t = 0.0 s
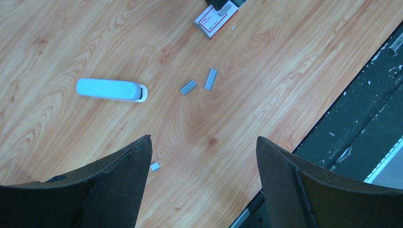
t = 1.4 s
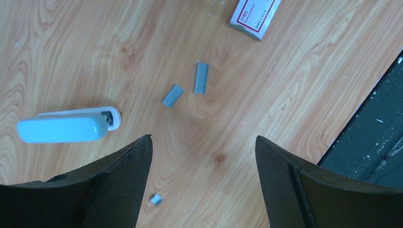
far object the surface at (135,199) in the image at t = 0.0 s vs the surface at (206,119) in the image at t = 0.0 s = The surface at (206,119) in the image at t = 0.0 s.
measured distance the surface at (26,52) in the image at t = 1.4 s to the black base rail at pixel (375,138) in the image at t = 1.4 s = 43.6 centimetres.
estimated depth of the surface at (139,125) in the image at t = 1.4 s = 26.0 centimetres.
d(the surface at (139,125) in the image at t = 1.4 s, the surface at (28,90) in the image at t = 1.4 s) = 14.2 centimetres.
